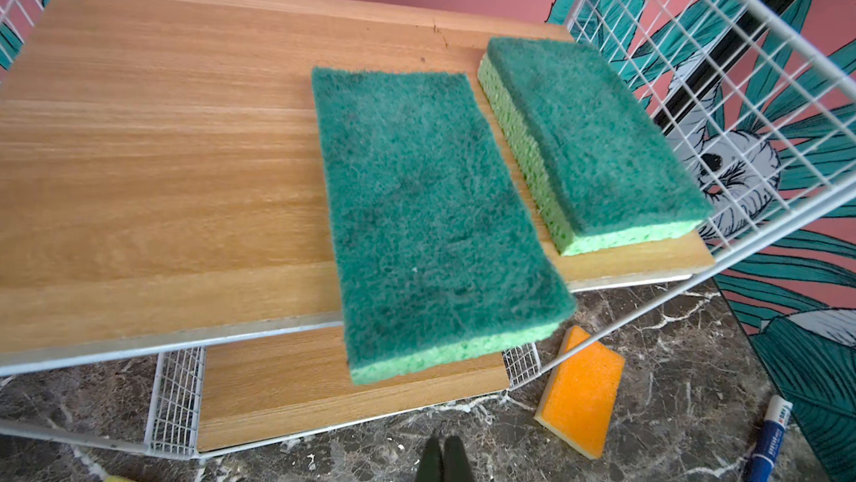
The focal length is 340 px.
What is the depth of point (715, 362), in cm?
45.5
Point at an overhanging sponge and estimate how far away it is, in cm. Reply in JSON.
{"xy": [434, 217], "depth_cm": 11.2}
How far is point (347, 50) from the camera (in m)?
0.181
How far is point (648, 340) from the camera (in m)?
0.449
